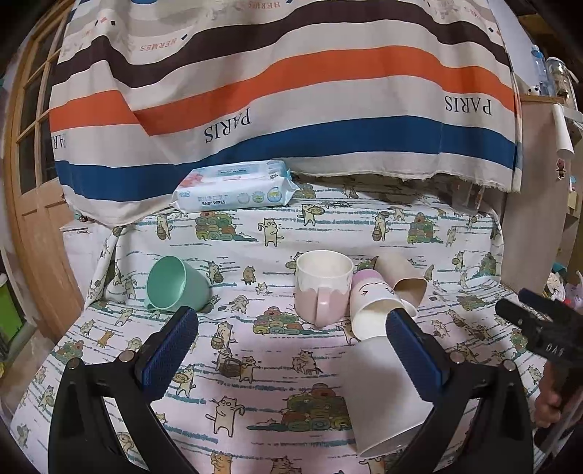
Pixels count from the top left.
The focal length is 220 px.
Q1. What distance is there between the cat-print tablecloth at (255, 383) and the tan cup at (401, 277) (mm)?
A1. 262

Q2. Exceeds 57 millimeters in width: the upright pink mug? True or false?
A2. True.

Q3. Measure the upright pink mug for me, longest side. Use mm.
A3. 117

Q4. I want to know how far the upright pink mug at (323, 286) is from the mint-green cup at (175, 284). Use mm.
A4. 256

